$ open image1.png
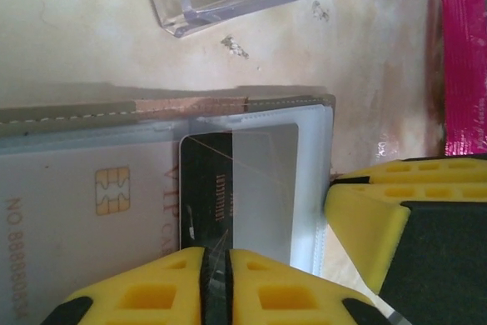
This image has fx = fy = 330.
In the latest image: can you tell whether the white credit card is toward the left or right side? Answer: Left.
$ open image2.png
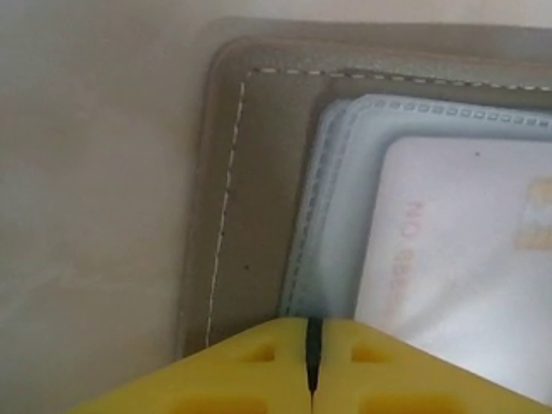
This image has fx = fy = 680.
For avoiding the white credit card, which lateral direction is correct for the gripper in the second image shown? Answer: Left.
